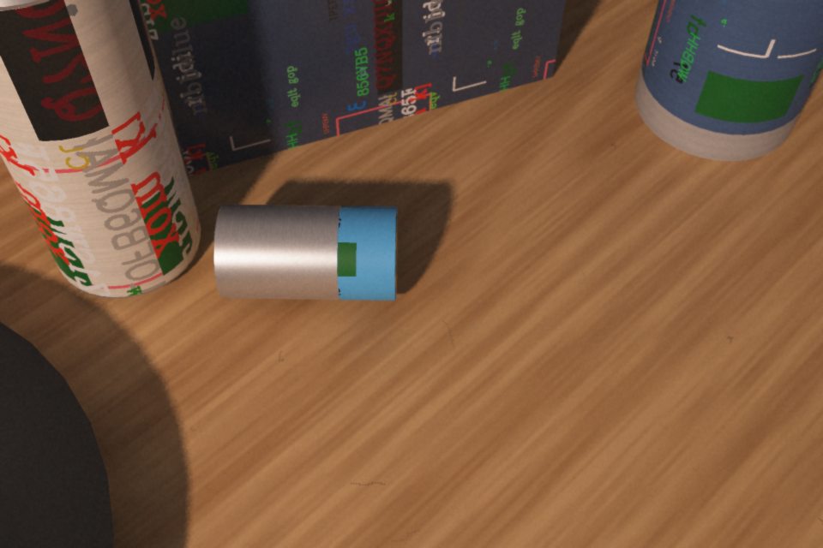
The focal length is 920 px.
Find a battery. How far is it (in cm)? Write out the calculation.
Pixel: (306, 252)
Edges: (213, 250), (397, 253)
Size in pixels = sqrt((397 - 213)^2 + (253 - 250)^2) = 184 px
True size ≈ 6.1 cm
Distance from the camera = focal length * true size / size in pixels = 920 * 6.1 / 184 = 30.5 cm
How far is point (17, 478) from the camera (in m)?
0.279
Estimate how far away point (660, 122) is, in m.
0.375
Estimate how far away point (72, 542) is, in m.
0.261
